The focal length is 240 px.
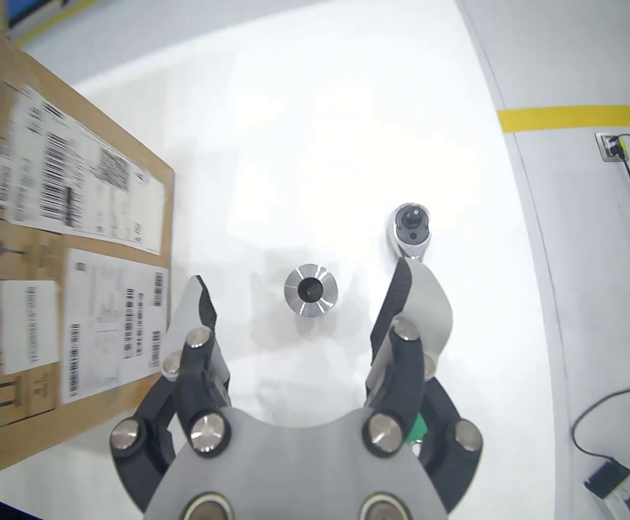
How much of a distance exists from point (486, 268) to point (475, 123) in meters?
0.143

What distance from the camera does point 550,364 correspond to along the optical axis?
187mm

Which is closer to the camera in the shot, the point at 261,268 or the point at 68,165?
the point at 68,165

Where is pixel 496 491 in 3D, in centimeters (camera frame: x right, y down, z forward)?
(16.2, 18.9, 18.2)

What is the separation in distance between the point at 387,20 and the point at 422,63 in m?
0.072

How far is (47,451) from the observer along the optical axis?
260mm

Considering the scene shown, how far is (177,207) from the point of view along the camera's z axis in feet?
0.869

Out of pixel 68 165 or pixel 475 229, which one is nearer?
pixel 68 165

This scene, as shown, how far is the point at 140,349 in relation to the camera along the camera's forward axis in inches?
8.37

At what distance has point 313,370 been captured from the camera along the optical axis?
0.221m

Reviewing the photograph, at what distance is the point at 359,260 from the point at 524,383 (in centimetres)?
17.1

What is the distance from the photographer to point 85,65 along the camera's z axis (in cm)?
31.9

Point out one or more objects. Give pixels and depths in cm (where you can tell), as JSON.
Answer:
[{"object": "floor outlet", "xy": [608, 143]}, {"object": "chrome ratchet", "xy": [412, 229], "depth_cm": 19.4}, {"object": "small shiny metal socket", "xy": [310, 290], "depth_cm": 18.8}]

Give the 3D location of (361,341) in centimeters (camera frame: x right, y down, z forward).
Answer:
(5.3, 7.2, 21.7)

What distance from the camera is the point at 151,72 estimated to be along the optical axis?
0.294 metres

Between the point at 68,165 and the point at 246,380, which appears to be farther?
the point at 246,380

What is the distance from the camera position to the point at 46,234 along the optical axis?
14.4 centimetres

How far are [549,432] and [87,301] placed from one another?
377mm
